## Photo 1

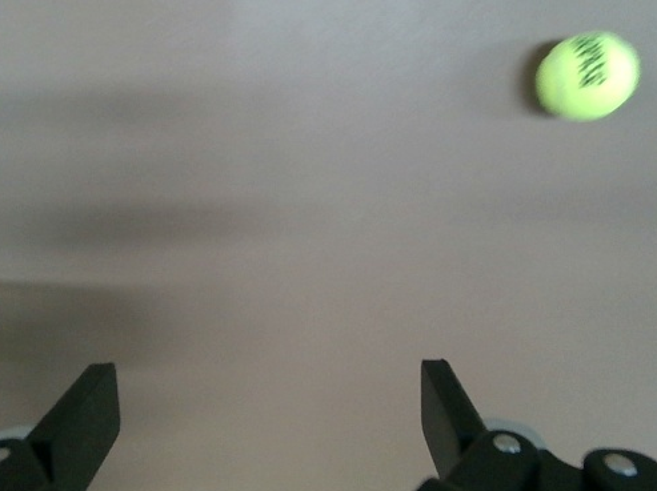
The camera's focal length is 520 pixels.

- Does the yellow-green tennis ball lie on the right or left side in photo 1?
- right
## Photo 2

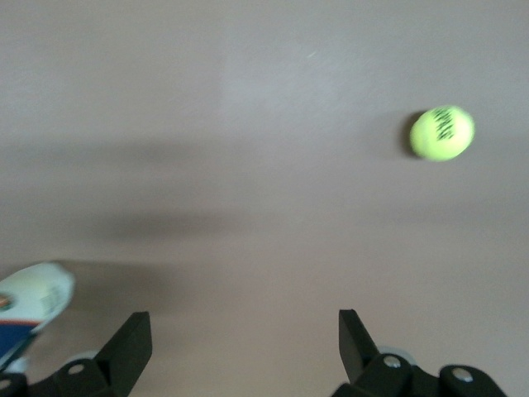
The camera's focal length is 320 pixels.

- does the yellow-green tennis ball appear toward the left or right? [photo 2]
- right
